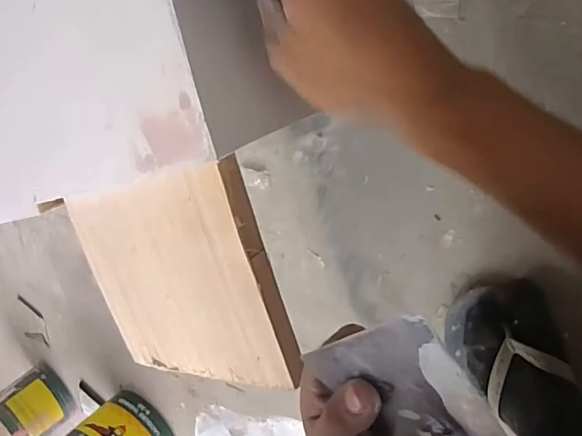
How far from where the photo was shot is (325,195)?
0.508 m

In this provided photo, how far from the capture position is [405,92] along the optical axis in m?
0.211

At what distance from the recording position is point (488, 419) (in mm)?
167

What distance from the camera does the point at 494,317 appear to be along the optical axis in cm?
42.8

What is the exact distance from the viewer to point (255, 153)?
20.66 inches

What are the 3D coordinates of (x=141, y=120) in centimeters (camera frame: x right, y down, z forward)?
(-7.9, -5.2, 25.4)

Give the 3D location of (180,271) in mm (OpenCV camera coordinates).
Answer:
(-72, 35, 320)

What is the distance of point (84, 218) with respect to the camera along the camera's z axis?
351mm

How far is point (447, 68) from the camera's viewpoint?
0.737ft

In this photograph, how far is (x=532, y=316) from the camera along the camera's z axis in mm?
416

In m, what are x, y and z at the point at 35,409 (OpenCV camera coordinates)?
(-0.613, 0.444, 1.019)

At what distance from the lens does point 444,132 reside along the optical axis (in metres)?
0.213
